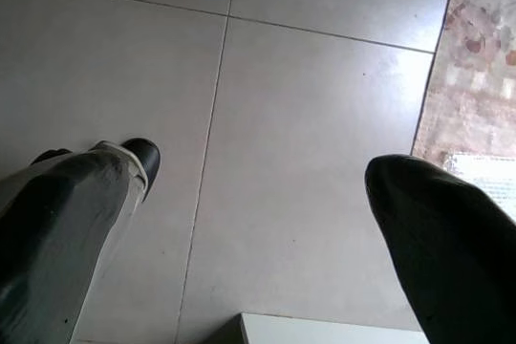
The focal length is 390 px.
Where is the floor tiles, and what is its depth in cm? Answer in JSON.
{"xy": [287, 95], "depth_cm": 65.2}
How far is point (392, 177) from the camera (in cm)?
8.9
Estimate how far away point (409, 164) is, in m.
0.088
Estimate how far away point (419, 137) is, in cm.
67.7
